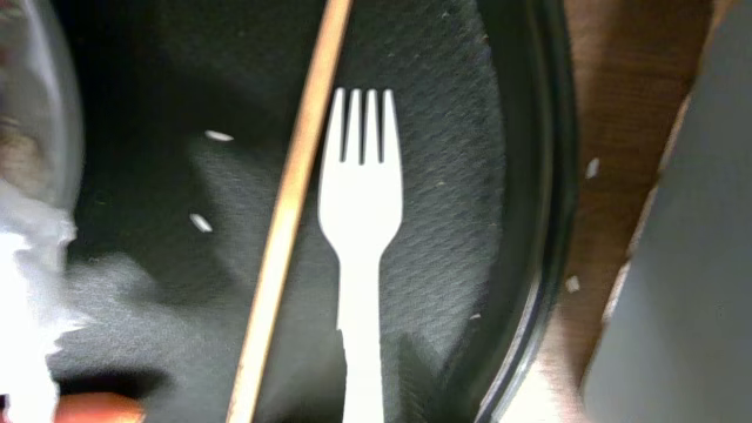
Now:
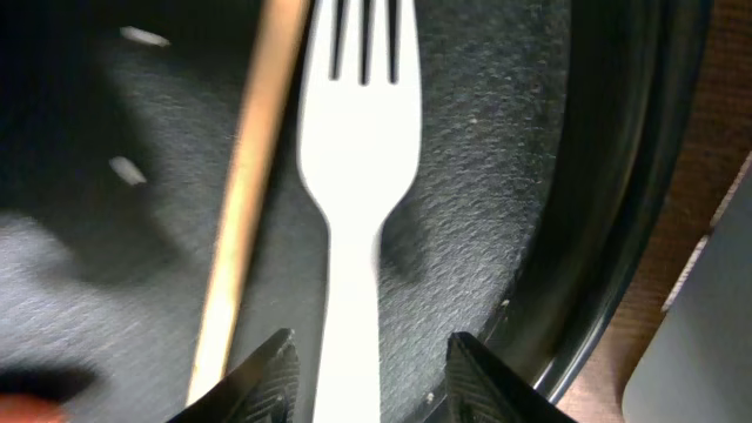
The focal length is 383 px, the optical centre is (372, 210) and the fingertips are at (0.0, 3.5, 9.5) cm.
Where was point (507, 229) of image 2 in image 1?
[471, 260]
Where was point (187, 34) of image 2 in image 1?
[246, 133]
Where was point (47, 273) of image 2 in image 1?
[136, 298]
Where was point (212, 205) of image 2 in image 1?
[256, 245]
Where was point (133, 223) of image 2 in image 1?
[200, 260]
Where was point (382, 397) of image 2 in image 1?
[385, 394]
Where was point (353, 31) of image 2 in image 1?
[355, 128]
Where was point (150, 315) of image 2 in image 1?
[209, 330]
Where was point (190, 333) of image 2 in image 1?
[238, 344]
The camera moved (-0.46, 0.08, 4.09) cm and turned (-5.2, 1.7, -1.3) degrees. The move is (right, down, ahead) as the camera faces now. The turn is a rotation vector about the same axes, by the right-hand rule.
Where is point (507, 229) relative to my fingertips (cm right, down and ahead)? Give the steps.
Same point in image 1: (471, 260)
Lens distortion: small
Corrected for the turn = (471, 260) rotated by (5.2, -1.7, 1.3) degrees = (457, 227)
Disparity in x = 457 - 507 = -50 px
Pixels from centre = 457 - 372 = 85 px
Depth = (focal length · move right - pixels from centre · move ahead) / disparity = (383 · (-0.46) - 85 · 4.09) / (-50) = (-176.18 - 347.65) / (-50) = -523.83 / (-50) = 10.5 cm
Right of the camera = (x - centre x) · depth / focal length = (507 - 372) · 10.5 / 383 = 3.7 cm
Down from the camera = (y - centre y) · depth / focal length = (229 - 210) · 10.5 / 383 = 0.5 cm
Offset = (right, down, depth) - fingertips = (3.7, 0.5, 10.5) - (0.0, 3.5, 9.5) = (3.7, -3.0, 1.0) cm
Between the fingers? no
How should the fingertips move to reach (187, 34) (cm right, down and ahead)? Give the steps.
Same point in image 1: (246, 133)
Lens distortion: small
Corrected for the turn = (246, 133) rotated by (5.2, -1.7, 1.3) degrees = (232, 92)
Disparity in y = 92 - 34 = 58 px
Pixels from centre = 92 - 210 = -118 px
Depth = (focal length · move down - pixels from centre · move ahead) / disparity = (383 · 0.08 - (-118) · 4.09) / 58 = (30.64 - (-482.62)) / 58 = 513.26 / 58 = 8.8 cm
Right of the camera = (x - centre x) · depth / focal length = (187 - 372) · 8.8 / 383 = -4.3 cm
Down from the camera = (y - centre y) · depth / focal length = (34 - 210) · 8.8 / 383 = -4.0 cm
Offset = (right, down, depth) - fingertips = (-4.3, -4.0, 8.8) - (0.0, 3.5, 9.5) = (-4.3, -7.5, -0.7) cm
Between the fingers? no
